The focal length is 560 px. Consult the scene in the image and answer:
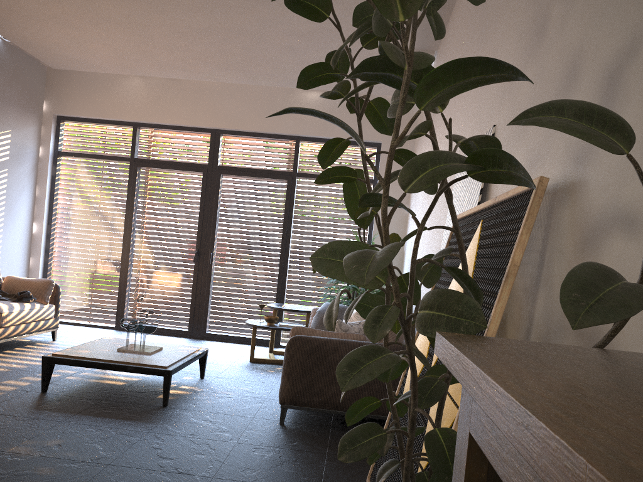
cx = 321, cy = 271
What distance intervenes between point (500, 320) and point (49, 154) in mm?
7590

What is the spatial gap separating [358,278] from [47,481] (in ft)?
8.76

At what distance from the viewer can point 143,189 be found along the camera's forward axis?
25.6ft

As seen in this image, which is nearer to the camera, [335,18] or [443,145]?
[335,18]

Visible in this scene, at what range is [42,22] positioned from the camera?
5751 mm

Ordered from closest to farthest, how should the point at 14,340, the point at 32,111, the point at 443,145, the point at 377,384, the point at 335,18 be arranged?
the point at 335,18, the point at 377,384, the point at 443,145, the point at 14,340, the point at 32,111

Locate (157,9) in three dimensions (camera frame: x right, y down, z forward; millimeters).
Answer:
(-1513, -2423, 5143)

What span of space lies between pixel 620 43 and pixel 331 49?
464 centimetres

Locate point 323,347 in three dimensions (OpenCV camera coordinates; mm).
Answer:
(12, 562, 4122)

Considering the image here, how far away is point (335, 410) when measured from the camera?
4.17m

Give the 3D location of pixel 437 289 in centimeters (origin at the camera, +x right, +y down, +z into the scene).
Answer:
(22, 3, 106)

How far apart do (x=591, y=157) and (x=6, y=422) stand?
12.4 feet

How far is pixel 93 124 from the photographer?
7.84 m

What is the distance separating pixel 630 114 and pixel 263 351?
6285 mm

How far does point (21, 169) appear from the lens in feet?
24.1

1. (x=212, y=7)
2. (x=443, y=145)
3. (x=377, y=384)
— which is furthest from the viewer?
(x=212, y=7)

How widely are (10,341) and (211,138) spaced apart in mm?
3579

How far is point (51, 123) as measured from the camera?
7.70 meters

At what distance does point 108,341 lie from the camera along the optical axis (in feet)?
17.2

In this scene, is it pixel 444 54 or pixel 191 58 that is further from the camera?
pixel 191 58

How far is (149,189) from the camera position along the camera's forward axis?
7.81 m

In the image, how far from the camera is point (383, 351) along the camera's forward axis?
45.2 inches

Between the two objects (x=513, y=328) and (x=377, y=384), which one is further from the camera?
(x=377, y=384)
